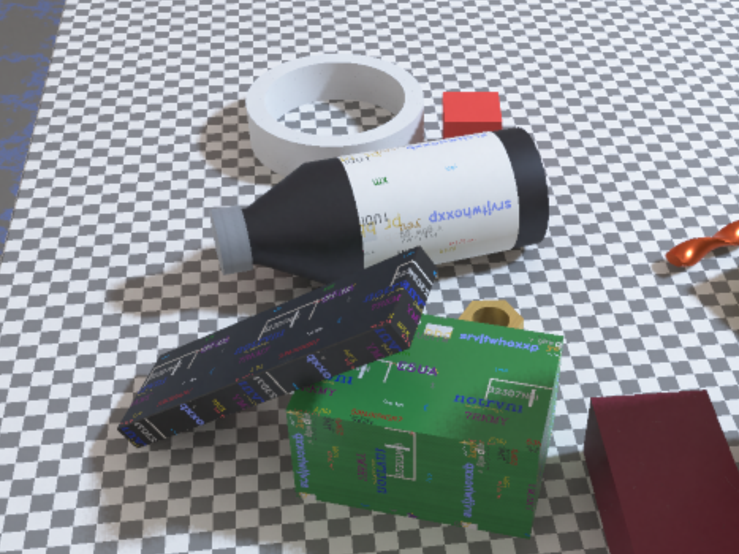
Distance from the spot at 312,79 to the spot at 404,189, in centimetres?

17.2

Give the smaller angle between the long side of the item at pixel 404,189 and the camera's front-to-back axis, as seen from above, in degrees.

76

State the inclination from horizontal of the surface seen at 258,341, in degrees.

35

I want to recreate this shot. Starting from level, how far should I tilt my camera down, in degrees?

40

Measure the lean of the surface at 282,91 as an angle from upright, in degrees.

0

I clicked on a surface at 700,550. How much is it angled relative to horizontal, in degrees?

0

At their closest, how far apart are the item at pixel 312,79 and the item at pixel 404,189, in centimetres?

3.7

